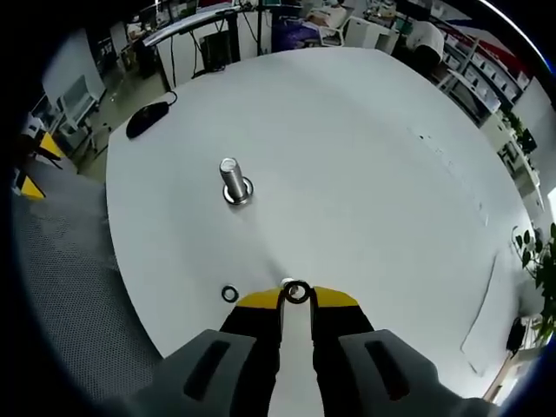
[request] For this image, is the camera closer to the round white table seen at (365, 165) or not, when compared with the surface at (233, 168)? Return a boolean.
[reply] False
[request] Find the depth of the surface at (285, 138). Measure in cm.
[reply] 26.1 cm
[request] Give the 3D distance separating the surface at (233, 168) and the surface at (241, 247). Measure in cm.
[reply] 8.8 cm
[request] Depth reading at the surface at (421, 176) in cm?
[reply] 25.5 cm
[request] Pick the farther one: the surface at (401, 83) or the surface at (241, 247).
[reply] The surface at (401, 83)
